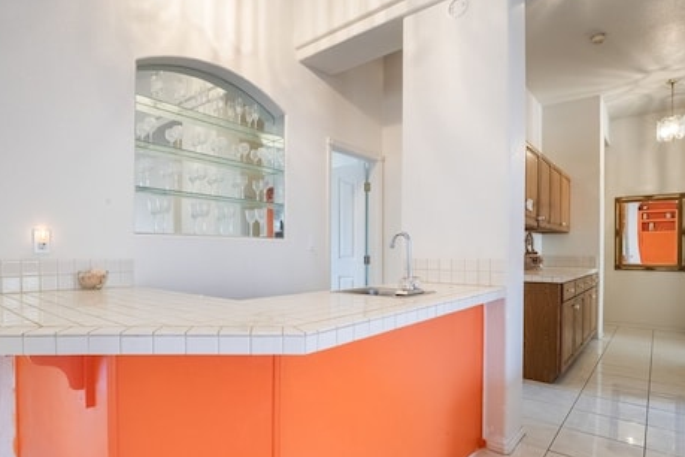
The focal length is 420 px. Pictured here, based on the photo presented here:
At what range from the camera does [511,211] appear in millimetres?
2373

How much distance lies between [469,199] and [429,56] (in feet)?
2.98

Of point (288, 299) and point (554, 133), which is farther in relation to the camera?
point (554, 133)

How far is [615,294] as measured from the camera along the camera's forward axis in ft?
21.2

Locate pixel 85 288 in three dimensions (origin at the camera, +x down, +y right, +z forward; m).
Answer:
(0.30, -1.26, 1.90)

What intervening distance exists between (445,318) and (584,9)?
3080 millimetres

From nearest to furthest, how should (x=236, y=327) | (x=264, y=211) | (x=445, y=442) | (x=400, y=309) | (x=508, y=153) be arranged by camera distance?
1. (x=236, y=327)
2. (x=400, y=309)
3. (x=445, y=442)
4. (x=508, y=153)
5. (x=264, y=211)

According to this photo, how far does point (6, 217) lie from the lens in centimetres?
171

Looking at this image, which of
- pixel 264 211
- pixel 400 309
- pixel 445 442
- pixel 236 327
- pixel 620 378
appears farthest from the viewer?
pixel 620 378

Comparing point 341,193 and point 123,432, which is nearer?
point 123,432

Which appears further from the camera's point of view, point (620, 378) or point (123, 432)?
point (620, 378)

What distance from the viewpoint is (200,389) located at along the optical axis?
1.10m

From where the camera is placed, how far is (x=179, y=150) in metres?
2.56

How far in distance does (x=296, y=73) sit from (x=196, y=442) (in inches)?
111

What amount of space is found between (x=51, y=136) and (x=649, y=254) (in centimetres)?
715

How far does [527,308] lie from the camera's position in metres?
3.66

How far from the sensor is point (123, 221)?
213cm

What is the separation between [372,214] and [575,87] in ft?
9.67

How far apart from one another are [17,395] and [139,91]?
1.72 metres

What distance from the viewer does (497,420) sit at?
235cm

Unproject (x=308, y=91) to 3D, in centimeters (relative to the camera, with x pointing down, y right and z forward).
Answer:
(-108, -29, 337)

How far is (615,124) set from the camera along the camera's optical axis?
6.57 metres

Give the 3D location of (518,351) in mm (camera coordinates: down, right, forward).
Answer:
(712, 989, 2481)
